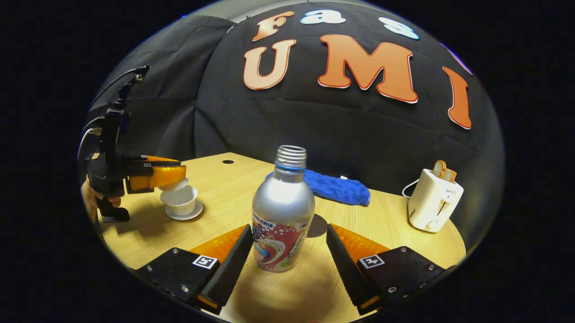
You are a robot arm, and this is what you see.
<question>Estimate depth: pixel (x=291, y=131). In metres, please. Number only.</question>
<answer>0.53</answer>
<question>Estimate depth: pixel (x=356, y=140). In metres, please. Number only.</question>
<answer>0.44</answer>
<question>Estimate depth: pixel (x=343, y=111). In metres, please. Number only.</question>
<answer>0.42</answer>
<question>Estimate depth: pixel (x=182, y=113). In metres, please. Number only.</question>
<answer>0.66</answer>
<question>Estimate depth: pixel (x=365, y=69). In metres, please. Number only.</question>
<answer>0.33</answer>
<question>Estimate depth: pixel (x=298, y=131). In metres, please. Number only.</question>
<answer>0.52</answer>
